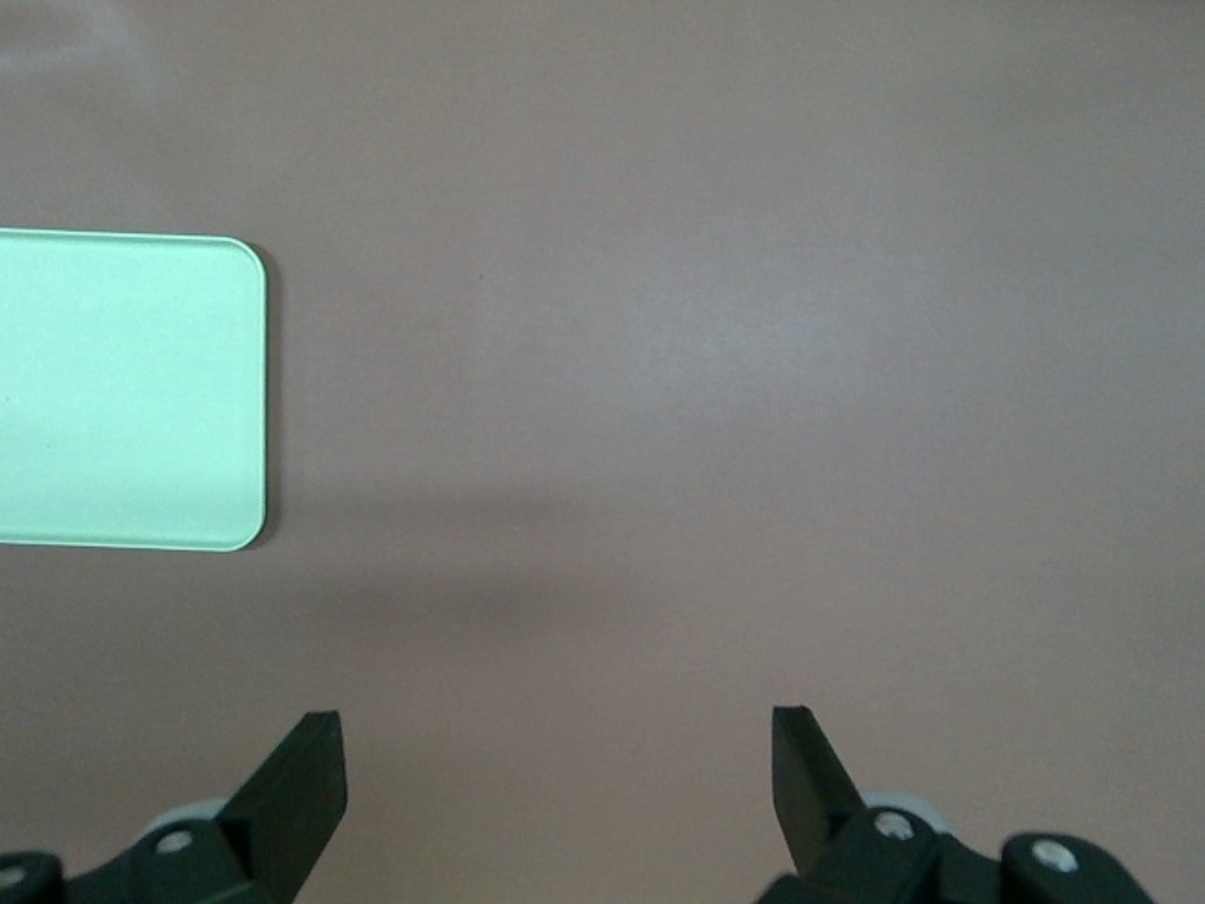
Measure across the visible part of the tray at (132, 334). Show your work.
Actual span ~ 26.3 cm
Opposite edges: (132, 236), (132, 545)
Span in the image = 545 - 236 = 309 px
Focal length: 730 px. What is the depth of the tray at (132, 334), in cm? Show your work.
Depth = focal length * actual span / span in the image = 730 * 26.3 / 309 = 62.1 cm
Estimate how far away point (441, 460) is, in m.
0.623
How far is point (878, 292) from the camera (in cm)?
60.9
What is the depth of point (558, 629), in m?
0.634
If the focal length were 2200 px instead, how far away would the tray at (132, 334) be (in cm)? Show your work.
Depth = focal length * actual span / span in the image = 2200 * 26.3 / 309 = 187.2 cm
